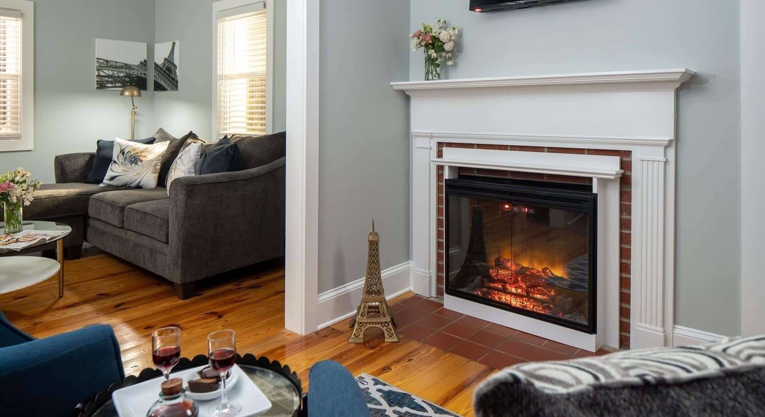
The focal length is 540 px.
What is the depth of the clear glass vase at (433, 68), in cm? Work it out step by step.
Opposite edges: (432, 54), (432, 80)
True size ≈ 15.7 cm
Size in pixels = 80 - 54 = 26 px
Distance = focal length * true size / size in pixels = 540 * 15.7 / 26 = 326.1 cm
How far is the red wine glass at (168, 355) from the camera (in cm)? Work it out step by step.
Opposite edges: (166, 326), (166, 379)
True size ≈ 11.5 cm
Size in pixels = 379 - 326 = 53 px
Distance = focal length * true size / size in pixels = 540 * 11.5 / 53 = 117.2 cm
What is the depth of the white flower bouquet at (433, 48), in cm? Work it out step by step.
Opposite edges: (437, 18), (437, 79)
True size ≈ 36.0 cm
Size in pixels = 79 - 18 = 61 px
Distance = focal length * true size / size in pixels = 540 * 36.0 / 61 = 318.7 cm
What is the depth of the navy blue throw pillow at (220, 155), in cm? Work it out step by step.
Opposite edges: (200, 165), (242, 165)
True size ≈ 29.4 cm
Size in pixels = 242 - 200 = 42 px
Distance = focal length * true size / size in pixels = 540 * 29.4 / 42 = 378.0 cm
